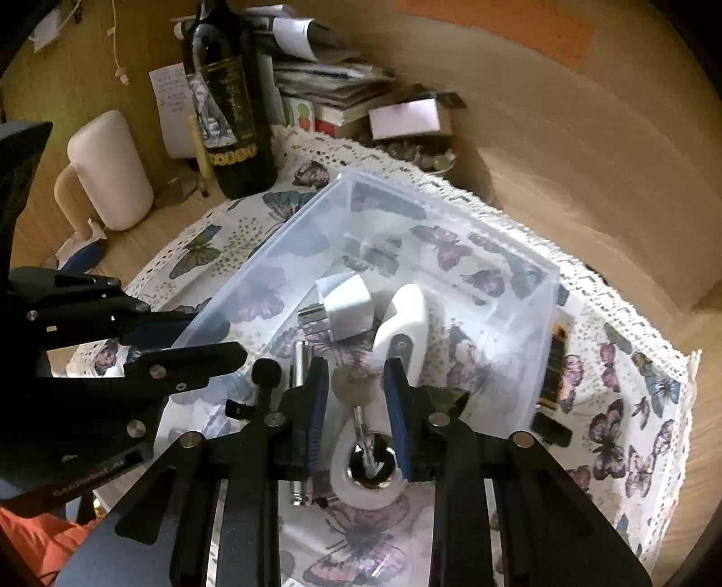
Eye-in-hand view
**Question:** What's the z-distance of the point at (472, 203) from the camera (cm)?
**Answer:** 23 cm

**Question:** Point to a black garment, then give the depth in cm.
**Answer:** not in this picture

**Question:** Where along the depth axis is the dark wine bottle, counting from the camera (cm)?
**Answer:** 20 cm

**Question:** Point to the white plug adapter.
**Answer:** (348, 307)

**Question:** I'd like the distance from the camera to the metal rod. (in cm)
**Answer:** 17 cm

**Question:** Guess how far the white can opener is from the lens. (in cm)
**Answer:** 18 cm

